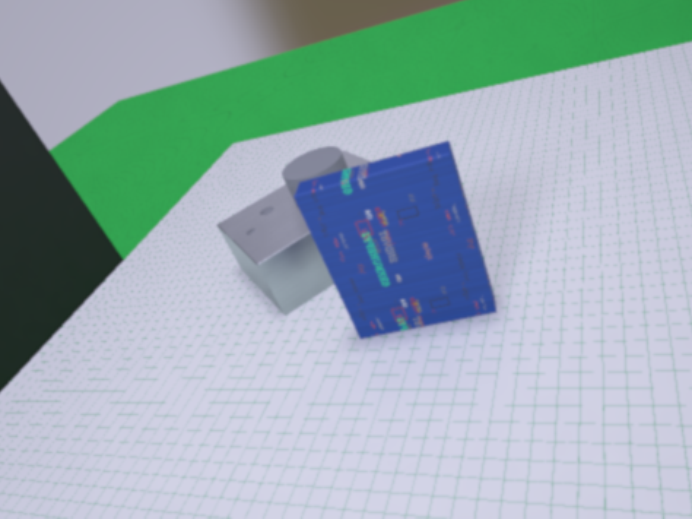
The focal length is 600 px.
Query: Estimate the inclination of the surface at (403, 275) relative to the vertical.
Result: 0 deg
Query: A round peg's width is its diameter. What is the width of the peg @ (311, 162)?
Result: 4.2 centimetres
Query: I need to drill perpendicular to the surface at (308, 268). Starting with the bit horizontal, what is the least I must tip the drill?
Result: 0 deg
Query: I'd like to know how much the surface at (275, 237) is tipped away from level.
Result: 0 deg
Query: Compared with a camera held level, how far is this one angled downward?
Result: 31 deg
